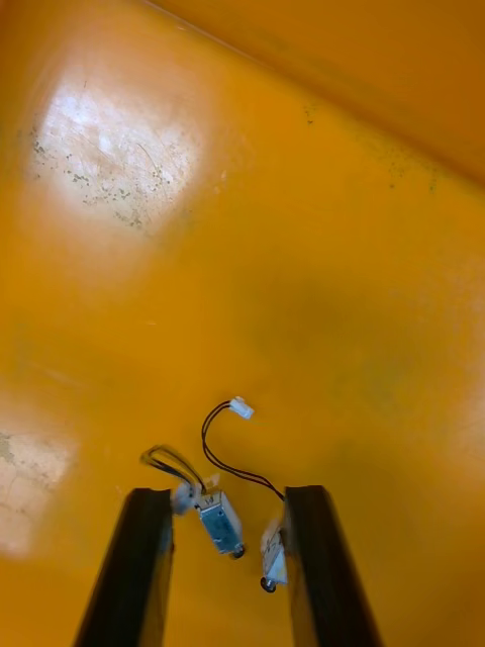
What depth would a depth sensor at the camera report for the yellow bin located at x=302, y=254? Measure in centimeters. 14.8
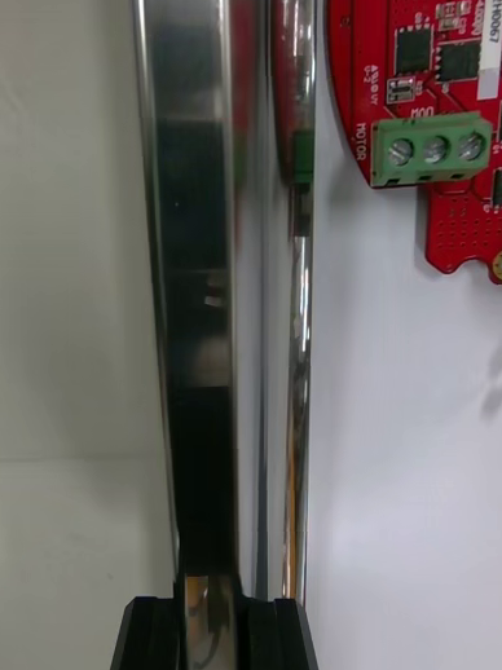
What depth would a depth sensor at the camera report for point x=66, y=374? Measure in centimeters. 10.3
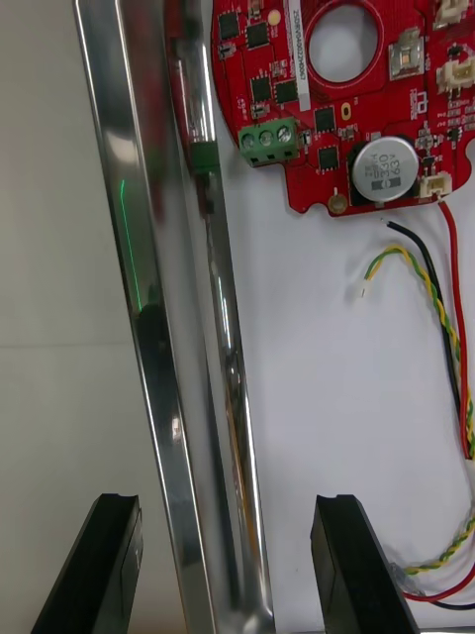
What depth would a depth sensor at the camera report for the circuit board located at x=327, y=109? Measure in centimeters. 11.0
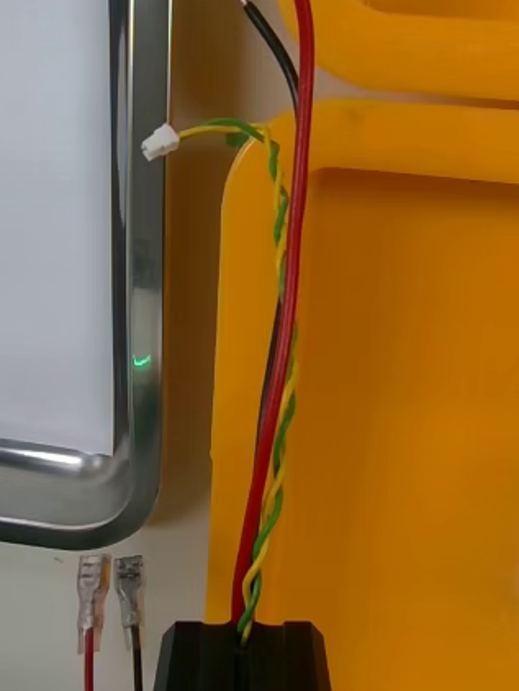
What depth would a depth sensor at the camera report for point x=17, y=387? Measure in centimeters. 25.1
